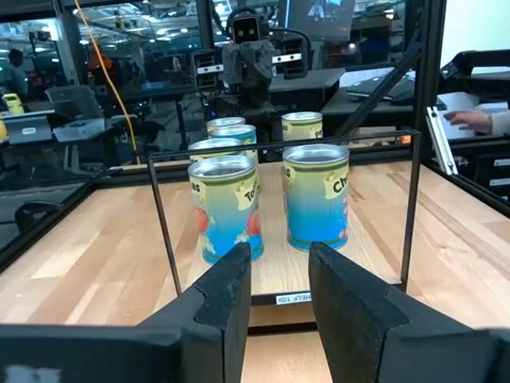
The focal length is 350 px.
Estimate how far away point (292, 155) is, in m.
0.347
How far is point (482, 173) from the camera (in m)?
0.739
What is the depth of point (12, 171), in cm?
344.5
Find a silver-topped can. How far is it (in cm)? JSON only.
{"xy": [301, 122], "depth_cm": 53.8}
